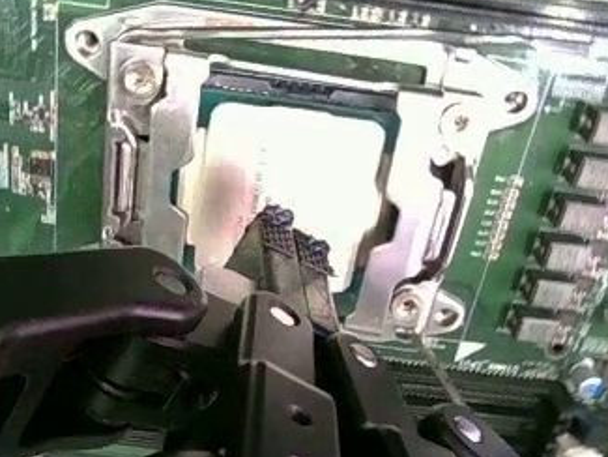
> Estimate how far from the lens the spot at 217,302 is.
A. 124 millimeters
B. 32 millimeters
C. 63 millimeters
A
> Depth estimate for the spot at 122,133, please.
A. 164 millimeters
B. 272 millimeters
A
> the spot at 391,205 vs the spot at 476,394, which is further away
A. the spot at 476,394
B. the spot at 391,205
A
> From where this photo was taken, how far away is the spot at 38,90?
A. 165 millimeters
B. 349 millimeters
A
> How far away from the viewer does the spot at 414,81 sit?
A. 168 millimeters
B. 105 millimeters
A
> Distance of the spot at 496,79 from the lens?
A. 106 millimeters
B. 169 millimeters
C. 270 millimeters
B
